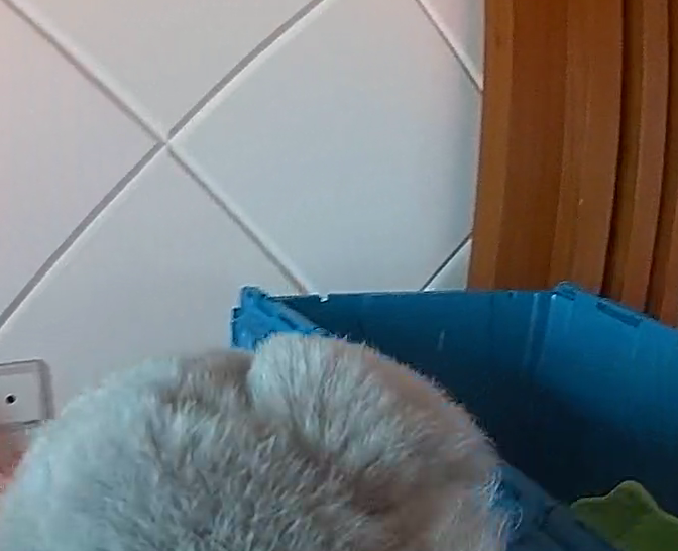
For this image, determine the depth of the surface at (677,506).
[A] 26 cm [B] 51 cm
B
Quick one: the surface at (98,144) nearer the lens than the surface at (326,132)?
[A] Yes [B] No
A
From the camera, how far is the surface at (605,136)?
[A] 86 cm [B] 61 cm
A
